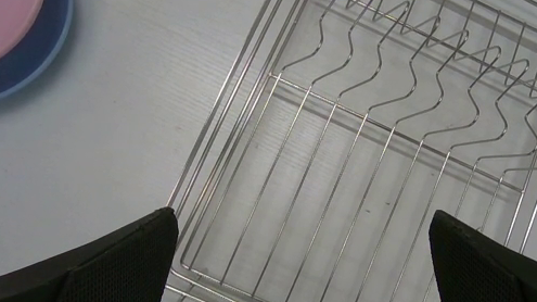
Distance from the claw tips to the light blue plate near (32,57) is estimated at fourteen inches.
